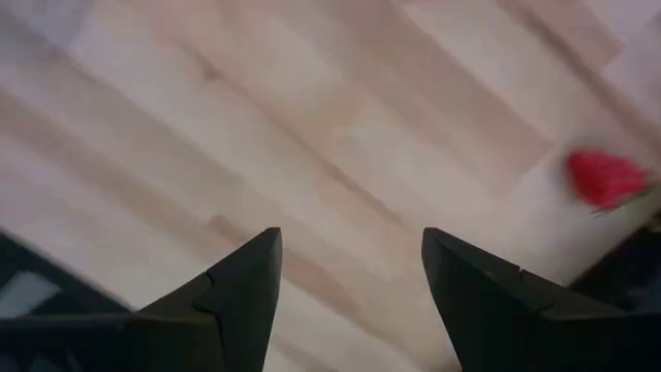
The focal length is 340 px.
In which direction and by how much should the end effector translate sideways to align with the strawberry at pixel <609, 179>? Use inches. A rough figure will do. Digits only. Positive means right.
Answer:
6
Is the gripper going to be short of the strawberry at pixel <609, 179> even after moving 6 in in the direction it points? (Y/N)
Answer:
N
